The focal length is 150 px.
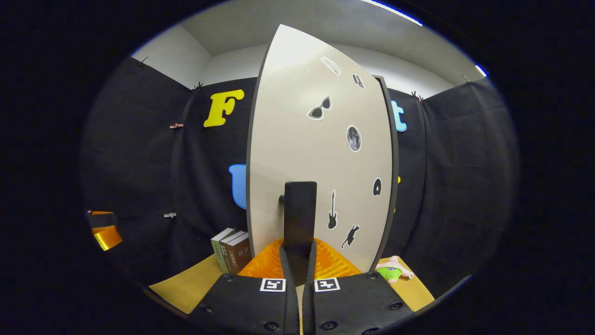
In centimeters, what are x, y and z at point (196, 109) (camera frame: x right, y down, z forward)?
(-68.8, -47.3, 75.0)

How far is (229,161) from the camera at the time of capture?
0.748 m

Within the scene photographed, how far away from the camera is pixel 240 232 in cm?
52.8

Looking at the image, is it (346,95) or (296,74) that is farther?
(346,95)

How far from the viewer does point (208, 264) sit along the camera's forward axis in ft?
1.551

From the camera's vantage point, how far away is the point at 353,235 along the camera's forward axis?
0.713 ft

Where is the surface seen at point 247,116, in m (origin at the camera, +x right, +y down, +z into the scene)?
(-0.283, -0.345, 0.744)

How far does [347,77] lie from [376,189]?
24.1cm

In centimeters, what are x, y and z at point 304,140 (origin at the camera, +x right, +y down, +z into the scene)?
(0.6, -3.8, 16.1)

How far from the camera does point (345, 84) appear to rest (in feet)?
0.673

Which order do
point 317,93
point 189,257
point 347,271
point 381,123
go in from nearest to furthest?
point 347,271
point 317,93
point 381,123
point 189,257

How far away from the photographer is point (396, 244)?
2.338ft

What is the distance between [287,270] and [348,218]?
0.150m

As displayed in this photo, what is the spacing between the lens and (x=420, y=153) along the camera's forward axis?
703 millimetres

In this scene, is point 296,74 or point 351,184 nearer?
point 296,74

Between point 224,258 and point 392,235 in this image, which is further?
point 392,235

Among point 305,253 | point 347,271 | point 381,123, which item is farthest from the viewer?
point 381,123

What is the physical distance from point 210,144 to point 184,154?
22.0 centimetres

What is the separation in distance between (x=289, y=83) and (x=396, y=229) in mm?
992

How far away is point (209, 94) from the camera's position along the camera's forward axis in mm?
754

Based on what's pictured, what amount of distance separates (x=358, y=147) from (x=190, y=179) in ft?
3.007

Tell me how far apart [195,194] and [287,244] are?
88.1 centimetres

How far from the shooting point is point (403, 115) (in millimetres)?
714
